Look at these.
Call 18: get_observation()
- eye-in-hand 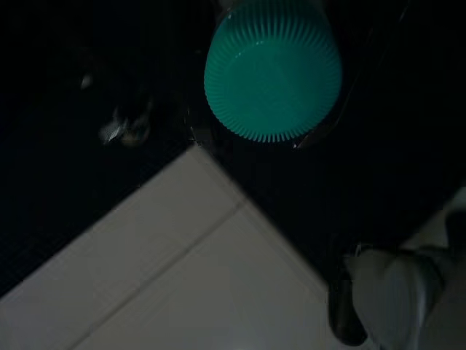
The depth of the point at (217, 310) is 23 in.
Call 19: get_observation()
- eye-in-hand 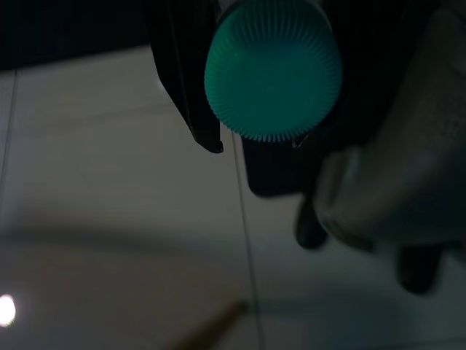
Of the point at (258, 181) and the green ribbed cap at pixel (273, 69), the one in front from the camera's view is the green ribbed cap at pixel (273, 69).
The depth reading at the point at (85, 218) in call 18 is 28 in.
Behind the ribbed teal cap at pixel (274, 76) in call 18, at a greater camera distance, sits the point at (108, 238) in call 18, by 24 in.
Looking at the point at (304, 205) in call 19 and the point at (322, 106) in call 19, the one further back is the point at (304, 205) in call 19.
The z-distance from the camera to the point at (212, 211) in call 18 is 26 in.
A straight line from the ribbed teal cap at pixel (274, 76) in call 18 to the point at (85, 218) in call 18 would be 29 in long.
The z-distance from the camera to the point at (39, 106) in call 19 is 32 in.
